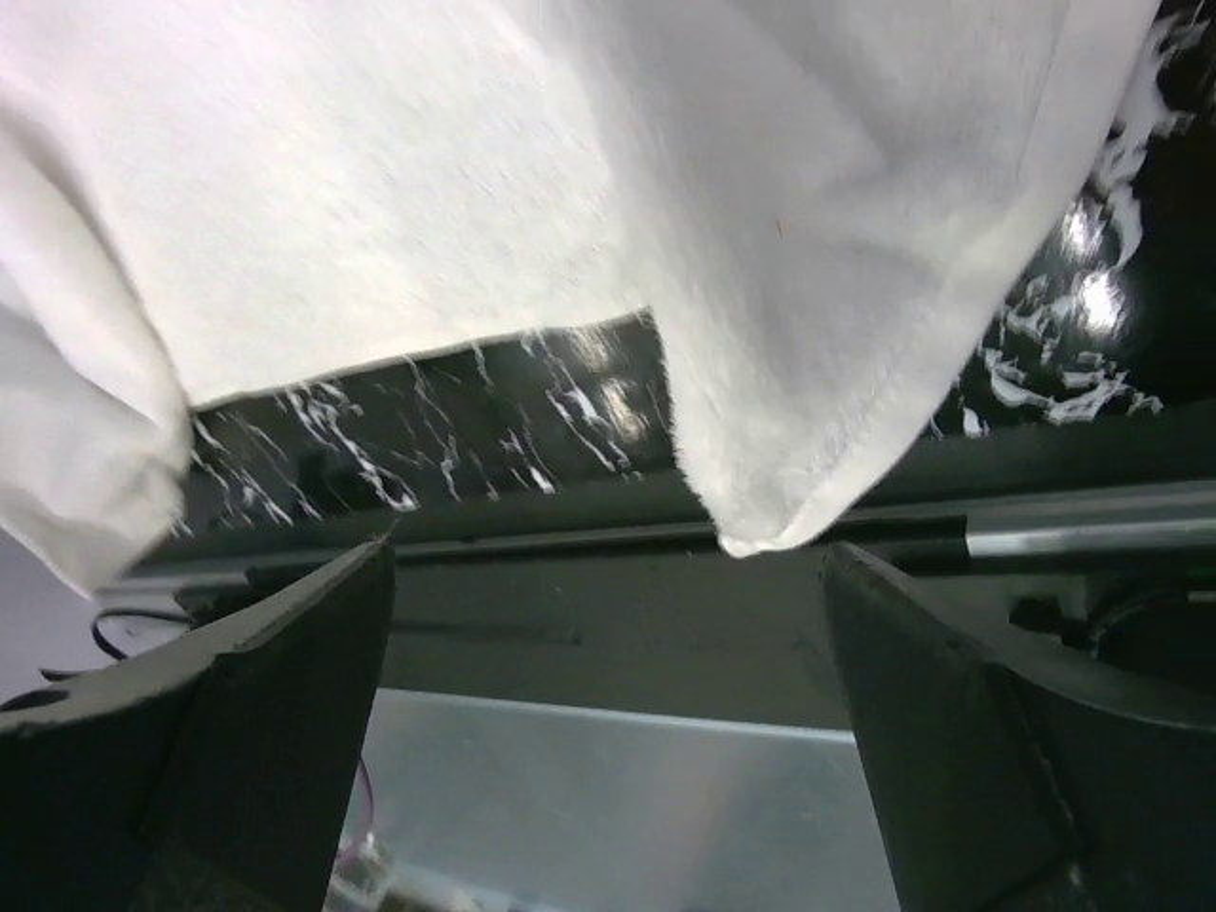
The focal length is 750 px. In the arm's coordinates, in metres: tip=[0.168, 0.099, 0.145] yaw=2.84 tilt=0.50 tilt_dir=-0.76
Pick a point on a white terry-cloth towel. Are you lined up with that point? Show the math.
White terry-cloth towel: at (276, 190)
Where the gripper would land: (789, 298)
Error right in the picture ≈ -0.220 m
Error up in the picture ≈ 0.009 m
Picture right, in the arm's axes = (cos(yaw), sin(yaw)) = (cos(2.84), sin(2.84)) = (-0.955, 0.297)
Picture up, in the arm's axes = (-sin(yaw), cos(yaw)) = (-0.297, -0.955)
Move = error right * picture right + error up * picture up = -0.220 * (-0.955, 0.297) + 0.009 * (-0.297, -0.955) = (0.207, -0.074) m
Target = tip + move = (0.168, 0.099) + (0.207, -0.074) = (0.375, 0.025) m
Length of the move = sqrt(0.207^2 + (-0.074)^2) = 0.220 m
Lined up (within 0.02 m)? 0.220 >= 0.02, so no
